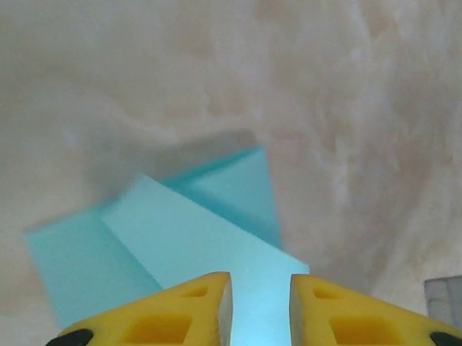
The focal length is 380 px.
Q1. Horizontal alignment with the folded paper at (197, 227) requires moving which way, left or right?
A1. left

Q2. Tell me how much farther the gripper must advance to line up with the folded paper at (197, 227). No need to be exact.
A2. 0.05 m

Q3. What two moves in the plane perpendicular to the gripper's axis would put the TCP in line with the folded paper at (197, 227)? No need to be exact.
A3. left: 0.02 m; down: 0.02 m

